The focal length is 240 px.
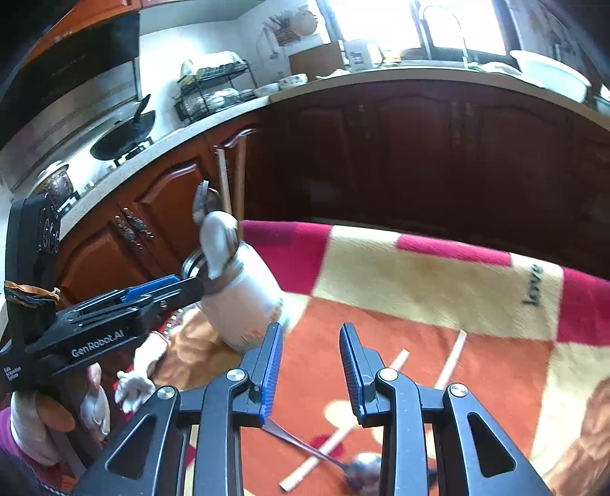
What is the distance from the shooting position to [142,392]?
263 mm

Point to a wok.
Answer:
(122, 137)

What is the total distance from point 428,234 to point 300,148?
0.715 m

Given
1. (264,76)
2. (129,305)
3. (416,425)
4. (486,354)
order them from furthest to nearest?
(264,76), (486,354), (129,305), (416,425)

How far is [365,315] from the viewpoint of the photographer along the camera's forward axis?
11.18 inches

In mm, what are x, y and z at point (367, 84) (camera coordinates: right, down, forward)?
(216, -668, 627)

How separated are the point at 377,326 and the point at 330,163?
0.907 metres

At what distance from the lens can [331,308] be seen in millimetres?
307

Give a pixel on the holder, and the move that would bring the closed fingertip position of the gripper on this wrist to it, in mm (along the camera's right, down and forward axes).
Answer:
[244,305], offset (-67, 0, 112)

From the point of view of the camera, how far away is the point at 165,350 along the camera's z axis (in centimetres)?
32.1

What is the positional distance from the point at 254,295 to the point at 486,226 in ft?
3.134

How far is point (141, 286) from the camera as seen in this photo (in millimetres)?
171

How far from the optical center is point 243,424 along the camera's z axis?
6.6cm

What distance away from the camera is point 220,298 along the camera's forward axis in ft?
0.743

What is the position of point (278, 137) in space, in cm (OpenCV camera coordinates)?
(-14.1, -64.6, 100.4)

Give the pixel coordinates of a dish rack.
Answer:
(214,92)

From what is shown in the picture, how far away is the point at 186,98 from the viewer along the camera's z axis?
94.0 cm

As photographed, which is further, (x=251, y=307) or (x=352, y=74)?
(x=352, y=74)

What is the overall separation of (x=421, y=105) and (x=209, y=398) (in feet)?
2.969

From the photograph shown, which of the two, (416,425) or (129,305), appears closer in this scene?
(416,425)

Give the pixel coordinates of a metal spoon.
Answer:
(358, 473)
